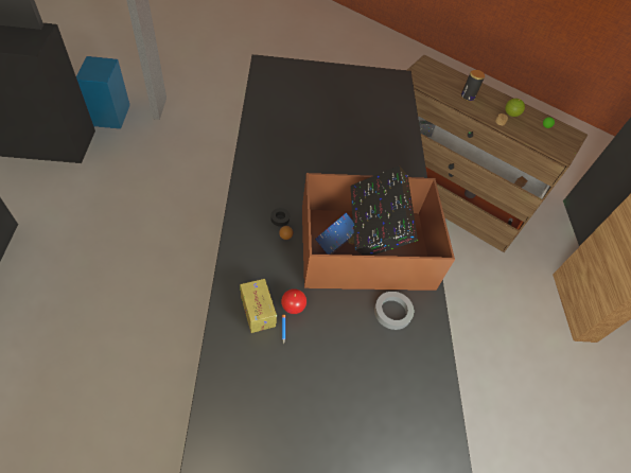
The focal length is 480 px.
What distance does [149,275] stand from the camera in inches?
86.88

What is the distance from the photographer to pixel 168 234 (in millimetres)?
2348

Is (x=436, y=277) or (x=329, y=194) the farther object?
(x=329, y=194)

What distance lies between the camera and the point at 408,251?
1513 mm

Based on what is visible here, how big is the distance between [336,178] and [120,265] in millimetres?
1277

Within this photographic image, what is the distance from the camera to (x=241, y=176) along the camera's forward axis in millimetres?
1632

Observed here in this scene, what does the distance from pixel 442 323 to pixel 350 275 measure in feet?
1.003

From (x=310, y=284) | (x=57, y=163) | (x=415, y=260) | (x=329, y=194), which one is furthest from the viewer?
(x=57, y=163)

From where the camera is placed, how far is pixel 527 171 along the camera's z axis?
2.099m

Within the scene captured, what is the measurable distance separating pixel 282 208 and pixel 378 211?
1.146 feet

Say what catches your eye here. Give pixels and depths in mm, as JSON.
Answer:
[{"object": "box", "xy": [383, 212], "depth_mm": 1326}]

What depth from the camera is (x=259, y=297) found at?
1289 millimetres

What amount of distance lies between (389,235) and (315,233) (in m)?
0.310

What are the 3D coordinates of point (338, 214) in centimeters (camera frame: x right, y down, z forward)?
(7.7, -7.1, 157.3)

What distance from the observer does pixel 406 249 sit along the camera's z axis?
1517 millimetres

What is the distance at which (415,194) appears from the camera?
60.28 inches

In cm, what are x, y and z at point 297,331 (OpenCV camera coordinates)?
(-5.0, 26.3, 131.8)

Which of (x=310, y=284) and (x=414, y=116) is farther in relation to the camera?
(x=414, y=116)
